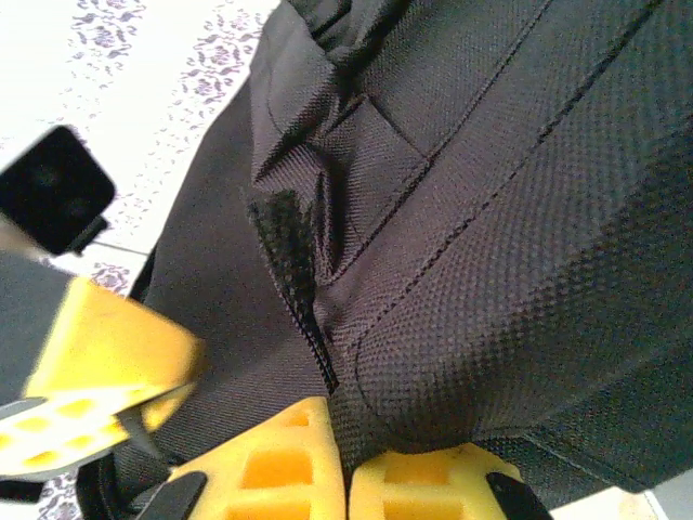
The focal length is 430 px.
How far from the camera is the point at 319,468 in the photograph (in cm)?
6.5

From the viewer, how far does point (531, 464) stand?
0.081 meters

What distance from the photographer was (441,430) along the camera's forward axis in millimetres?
62

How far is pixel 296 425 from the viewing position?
80 millimetres

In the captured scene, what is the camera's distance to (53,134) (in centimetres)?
16.1

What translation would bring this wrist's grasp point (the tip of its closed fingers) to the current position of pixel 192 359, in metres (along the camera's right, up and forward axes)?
(-0.047, 0.007, 0.033)

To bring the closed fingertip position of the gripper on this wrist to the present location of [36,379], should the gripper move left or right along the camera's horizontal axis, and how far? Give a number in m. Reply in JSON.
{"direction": "left", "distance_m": 0.077}

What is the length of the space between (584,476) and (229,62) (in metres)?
0.639

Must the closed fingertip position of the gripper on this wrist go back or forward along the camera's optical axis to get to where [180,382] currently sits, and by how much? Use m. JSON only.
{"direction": "forward", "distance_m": 0.028}

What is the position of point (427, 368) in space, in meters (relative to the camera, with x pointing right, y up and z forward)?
(0.011, -0.015, 0.061)

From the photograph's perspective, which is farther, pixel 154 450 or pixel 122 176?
pixel 122 176

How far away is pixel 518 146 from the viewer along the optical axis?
67mm

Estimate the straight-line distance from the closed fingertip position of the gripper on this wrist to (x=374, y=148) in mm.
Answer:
74

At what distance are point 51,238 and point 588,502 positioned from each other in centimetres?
24.5

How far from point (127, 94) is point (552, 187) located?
27.43 inches

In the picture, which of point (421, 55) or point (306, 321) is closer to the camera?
point (306, 321)

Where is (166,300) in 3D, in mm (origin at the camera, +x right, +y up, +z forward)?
(-86, -17, 203)

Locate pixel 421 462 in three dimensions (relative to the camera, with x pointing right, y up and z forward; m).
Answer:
(0.012, -0.031, 0.067)

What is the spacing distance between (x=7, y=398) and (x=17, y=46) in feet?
2.090

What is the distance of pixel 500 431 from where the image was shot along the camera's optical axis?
6.5cm

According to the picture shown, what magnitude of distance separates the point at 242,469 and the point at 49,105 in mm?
740

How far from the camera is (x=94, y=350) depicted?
0.112 meters

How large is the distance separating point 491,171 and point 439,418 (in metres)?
0.040

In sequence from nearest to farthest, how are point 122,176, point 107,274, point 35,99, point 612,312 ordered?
point 612,312 → point 35,99 → point 122,176 → point 107,274

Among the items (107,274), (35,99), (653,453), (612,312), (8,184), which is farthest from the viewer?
(107,274)

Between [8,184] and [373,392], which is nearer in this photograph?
[373,392]

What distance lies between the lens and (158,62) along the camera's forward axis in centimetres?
57.9
